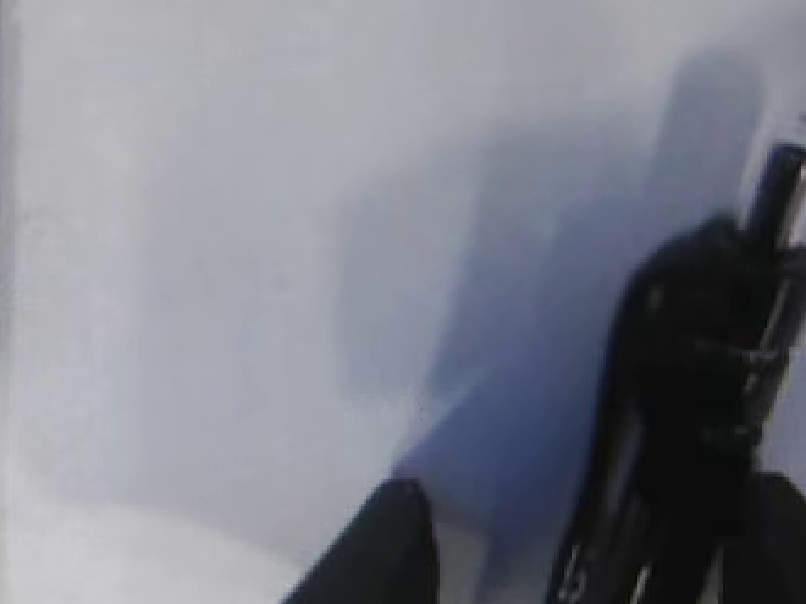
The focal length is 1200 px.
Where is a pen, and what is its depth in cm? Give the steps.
Pixel: (711, 314)
Opposite edges: (579, 497), (719, 546)
Span in the image = √((719 − 579)² + (546 − 497)²) = 148 px
Actual span ≈ 1.4 cm
Depth = focal length × actual span / span in the image = 1200 × 1.4 / 148 = 11.4 cm
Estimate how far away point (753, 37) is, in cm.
10.1
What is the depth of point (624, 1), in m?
0.100
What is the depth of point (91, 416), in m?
0.117
